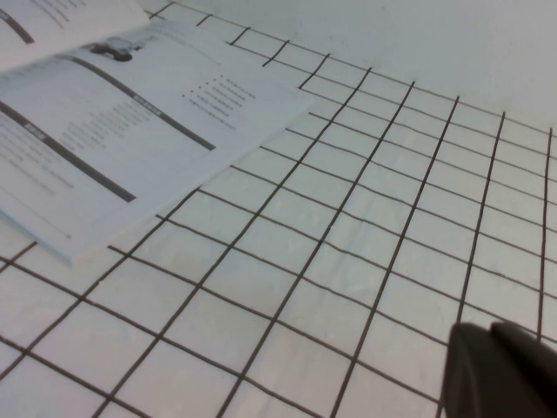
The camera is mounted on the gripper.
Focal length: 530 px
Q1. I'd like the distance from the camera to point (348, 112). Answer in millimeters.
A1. About 479 mm from the camera.

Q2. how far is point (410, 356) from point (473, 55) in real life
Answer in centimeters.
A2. It's about 33.2 cm.

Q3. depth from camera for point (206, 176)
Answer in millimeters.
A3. The camera is 381 mm from point (206, 176).

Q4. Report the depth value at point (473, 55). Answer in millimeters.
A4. I'd say 509 mm.

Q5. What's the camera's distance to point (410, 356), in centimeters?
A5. The camera is 30.4 cm from point (410, 356).

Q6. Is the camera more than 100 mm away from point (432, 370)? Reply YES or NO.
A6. YES

